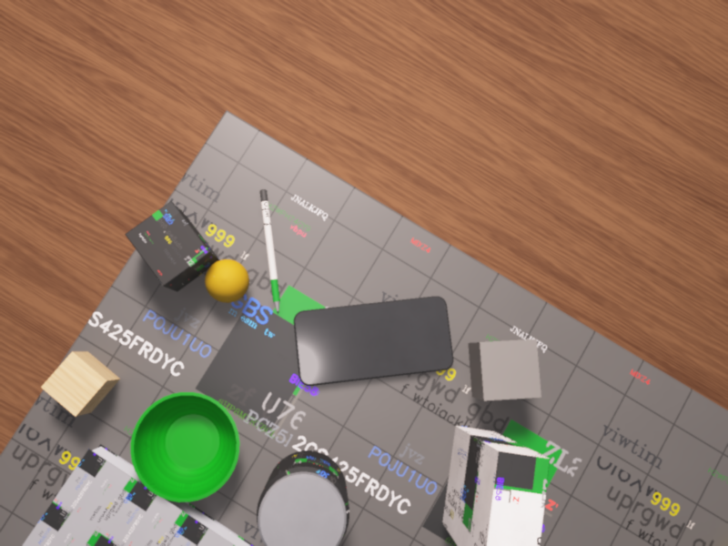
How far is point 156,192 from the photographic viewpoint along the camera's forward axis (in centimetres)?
155.3

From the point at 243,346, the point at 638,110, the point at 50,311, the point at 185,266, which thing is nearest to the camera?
the point at 185,266

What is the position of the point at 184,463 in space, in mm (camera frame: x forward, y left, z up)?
(668, 175, -186)

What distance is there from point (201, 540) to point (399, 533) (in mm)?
190

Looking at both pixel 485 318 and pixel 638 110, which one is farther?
pixel 638 110

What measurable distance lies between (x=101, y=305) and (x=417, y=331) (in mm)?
317

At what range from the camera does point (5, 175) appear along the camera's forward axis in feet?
5.052

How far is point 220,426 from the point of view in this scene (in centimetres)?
66.9

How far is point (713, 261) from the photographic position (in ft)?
5.252

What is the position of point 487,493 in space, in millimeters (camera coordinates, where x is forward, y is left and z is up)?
(527, -95, -170)

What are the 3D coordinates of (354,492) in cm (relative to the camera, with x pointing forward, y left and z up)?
(67.7, 0.9, -21.7)

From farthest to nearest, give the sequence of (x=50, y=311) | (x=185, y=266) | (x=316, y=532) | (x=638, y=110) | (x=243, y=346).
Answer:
1. (x=638, y=110)
2. (x=50, y=311)
3. (x=243, y=346)
4. (x=185, y=266)
5. (x=316, y=532)

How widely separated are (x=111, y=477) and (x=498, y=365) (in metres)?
0.374

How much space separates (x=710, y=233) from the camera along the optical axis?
160.8 cm

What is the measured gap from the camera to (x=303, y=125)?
1.588 meters

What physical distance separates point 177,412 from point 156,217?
19.1 centimetres

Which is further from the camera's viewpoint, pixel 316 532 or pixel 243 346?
pixel 243 346

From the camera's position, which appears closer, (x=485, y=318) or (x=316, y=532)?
(x=316, y=532)

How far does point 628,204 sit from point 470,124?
41.4cm

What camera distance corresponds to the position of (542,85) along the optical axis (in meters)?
1.629

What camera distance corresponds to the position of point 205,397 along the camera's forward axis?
64.3cm

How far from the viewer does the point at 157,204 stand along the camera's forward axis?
61.02 inches

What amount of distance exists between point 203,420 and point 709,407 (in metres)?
0.514
